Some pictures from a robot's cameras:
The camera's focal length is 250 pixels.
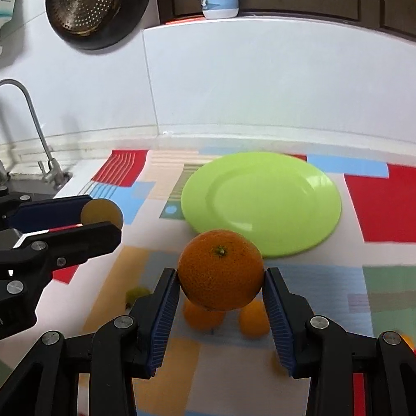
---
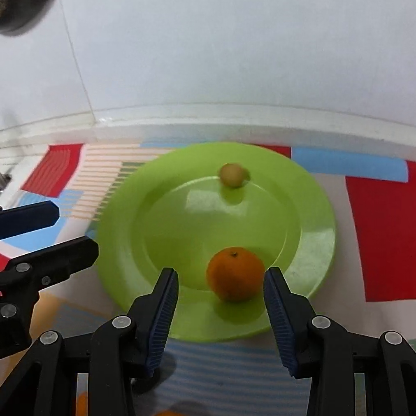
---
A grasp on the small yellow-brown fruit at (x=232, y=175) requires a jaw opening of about 29mm.
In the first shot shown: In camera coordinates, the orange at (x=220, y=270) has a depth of 101mm.
